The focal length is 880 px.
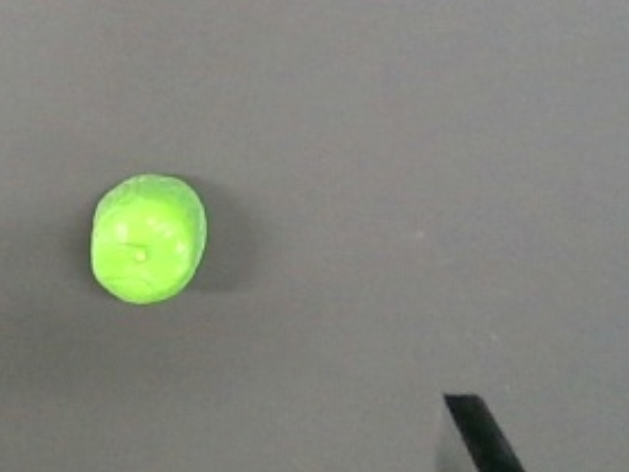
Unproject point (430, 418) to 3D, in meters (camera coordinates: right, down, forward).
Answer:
(0.076, 0.121, 0.624)

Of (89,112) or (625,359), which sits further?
(625,359)

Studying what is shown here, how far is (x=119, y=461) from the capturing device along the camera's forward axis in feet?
2.042

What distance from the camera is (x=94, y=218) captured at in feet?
1.867

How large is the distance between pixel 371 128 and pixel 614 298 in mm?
196

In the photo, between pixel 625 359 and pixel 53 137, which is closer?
pixel 53 137

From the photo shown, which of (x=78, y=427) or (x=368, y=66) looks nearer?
(x=368, y=66)

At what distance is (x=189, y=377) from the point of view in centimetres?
60.7

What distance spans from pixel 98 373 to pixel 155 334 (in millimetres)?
49

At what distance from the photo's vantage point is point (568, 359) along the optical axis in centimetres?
61.7

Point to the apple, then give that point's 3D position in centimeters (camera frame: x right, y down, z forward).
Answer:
(146, 241), at (-9.9, 0.3, 51.4)

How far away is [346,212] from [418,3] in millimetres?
141

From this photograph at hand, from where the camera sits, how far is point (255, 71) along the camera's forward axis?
548 mm

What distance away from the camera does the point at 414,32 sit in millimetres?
547

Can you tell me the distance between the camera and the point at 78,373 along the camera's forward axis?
60.2 centimetres

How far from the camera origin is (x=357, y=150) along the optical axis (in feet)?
1.861

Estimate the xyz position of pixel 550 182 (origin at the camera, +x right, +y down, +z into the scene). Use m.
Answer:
(0.149, -0.036, 0.581)

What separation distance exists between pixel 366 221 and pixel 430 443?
163 mm
